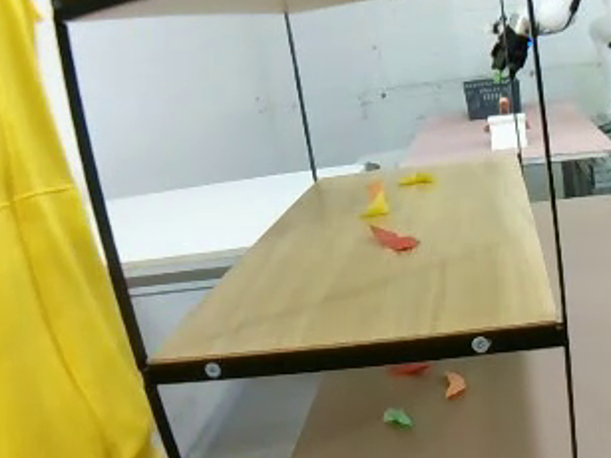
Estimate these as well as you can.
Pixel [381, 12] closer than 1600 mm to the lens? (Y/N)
N

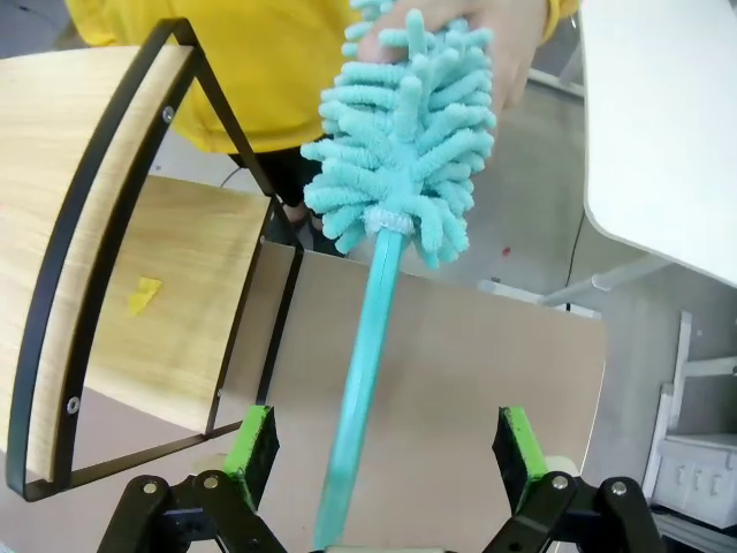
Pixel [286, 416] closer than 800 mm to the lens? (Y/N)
Y

